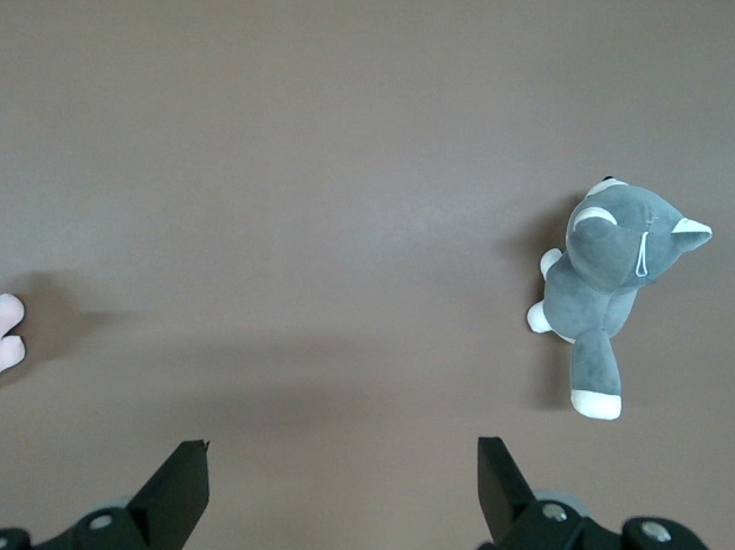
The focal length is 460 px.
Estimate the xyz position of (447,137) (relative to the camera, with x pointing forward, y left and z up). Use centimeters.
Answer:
(60.6, -10.7, 18.2)

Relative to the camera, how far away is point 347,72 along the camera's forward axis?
60.4cm

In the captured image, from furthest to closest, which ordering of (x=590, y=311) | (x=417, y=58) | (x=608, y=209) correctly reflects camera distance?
(x=417, y=58) → (x=590, y=311) → (x=608, y=209)

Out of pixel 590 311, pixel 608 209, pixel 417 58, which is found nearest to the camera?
pixel 608 209

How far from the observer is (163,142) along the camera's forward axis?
23.87 inches

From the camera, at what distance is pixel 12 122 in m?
0.607

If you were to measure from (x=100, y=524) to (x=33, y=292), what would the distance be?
0.638m

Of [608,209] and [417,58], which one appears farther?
[417,58]

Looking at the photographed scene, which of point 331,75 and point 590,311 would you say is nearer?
point 590,311

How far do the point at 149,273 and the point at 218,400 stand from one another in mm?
192

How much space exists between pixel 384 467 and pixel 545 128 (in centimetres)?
50.5

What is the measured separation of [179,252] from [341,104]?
290 mm

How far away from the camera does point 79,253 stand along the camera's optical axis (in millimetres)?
609

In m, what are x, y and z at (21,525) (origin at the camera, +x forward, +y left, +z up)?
(0.617, 0.466, -0.338)

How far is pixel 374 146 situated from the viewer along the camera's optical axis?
1.988ft

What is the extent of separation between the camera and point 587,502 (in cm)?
61.7

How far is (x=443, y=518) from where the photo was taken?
2.028 ft

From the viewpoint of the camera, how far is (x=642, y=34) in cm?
60.3

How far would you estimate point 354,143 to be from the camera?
1.988 feet

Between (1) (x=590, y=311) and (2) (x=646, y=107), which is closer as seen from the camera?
(1) (x=590, y=311)

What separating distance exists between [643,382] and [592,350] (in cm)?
16.9

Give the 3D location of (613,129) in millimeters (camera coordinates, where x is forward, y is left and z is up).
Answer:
(605, -329, 195)

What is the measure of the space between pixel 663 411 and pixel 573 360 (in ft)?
0.670
